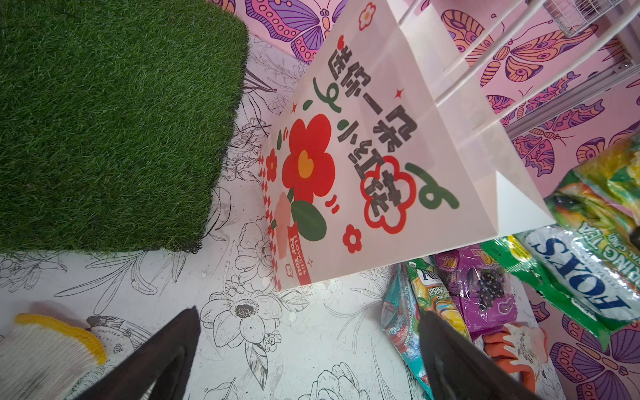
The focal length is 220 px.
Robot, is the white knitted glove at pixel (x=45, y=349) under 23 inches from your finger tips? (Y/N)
Y
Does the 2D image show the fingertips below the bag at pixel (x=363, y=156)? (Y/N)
Y
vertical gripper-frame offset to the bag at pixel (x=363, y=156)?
up: 1.4 inches
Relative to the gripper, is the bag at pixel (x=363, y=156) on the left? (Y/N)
N
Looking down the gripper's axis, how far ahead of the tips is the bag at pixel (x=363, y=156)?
about 4.3 inches
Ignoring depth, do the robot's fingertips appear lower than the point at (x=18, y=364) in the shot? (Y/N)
N
